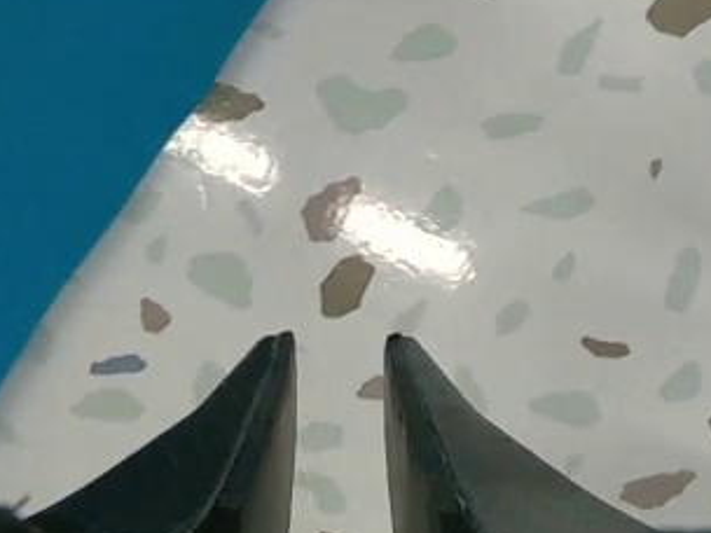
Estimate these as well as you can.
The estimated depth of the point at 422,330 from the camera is 10 inches.
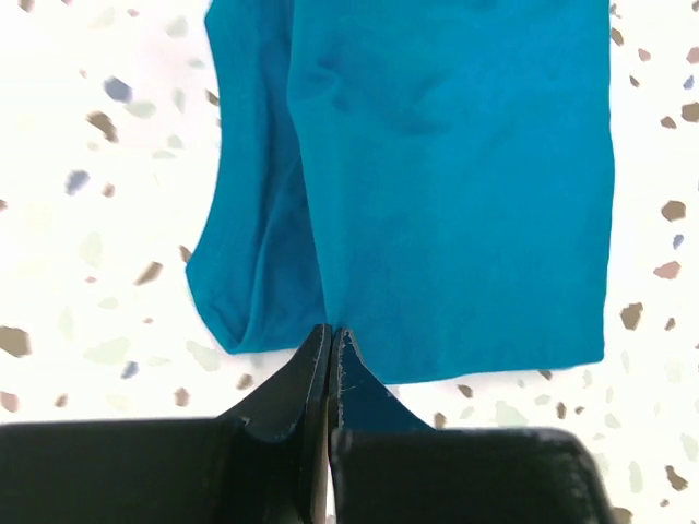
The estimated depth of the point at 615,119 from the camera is 11 inches.
